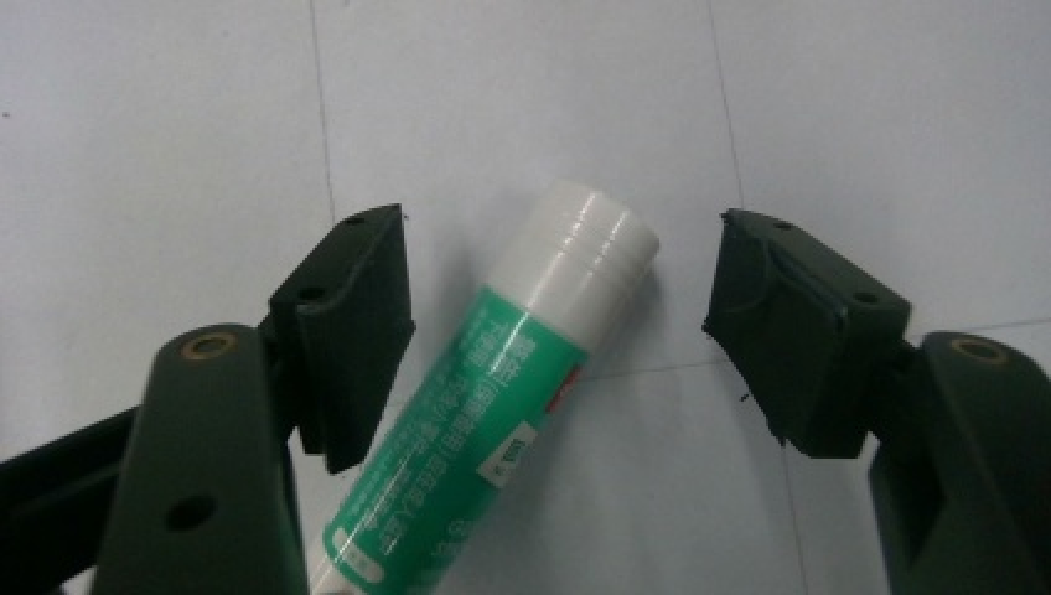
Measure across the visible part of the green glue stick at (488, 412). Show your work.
True span ≈ 2.3 cm
Endpoints: (430, 374), (531, 441)
Span in pixels = √((531 − 430)² + (441 − 374)²) = 121 px
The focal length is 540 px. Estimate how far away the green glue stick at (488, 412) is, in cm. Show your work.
Distance from the camera = focal length × true span / span in pixels = 540 × 2.3 / 121 = 10.3 cm
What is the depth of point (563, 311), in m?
0.097
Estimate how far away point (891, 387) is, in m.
0.074
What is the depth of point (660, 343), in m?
0.120
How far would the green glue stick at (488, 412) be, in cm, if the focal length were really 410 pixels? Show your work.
Distance from the camera = focal length × true span / span in pixels = 410 × 2.3 / 121 = 7.8 cm
